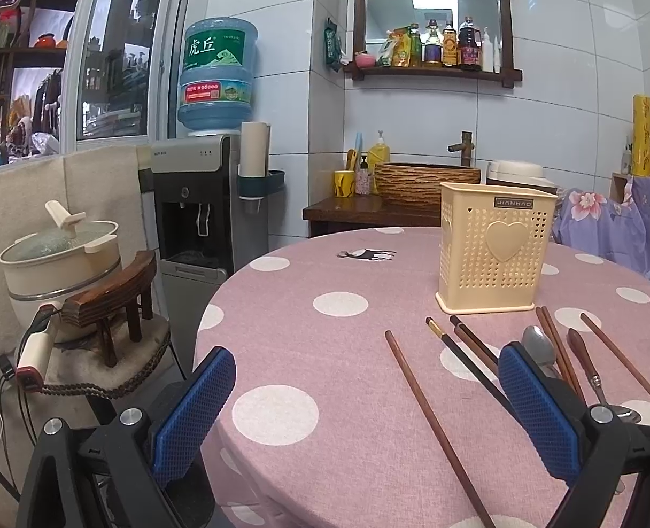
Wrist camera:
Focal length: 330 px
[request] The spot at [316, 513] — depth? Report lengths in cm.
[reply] ~15.5 centimeters
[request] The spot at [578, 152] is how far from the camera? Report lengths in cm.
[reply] ~106.8 centimeters
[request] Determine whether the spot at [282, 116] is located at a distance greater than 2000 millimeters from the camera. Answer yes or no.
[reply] no
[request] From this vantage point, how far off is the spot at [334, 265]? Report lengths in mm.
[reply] ~562 millimeters
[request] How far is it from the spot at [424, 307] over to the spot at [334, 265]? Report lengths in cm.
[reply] ~19.9 centimeters
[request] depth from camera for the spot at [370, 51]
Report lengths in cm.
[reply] ~126.4 centimeters
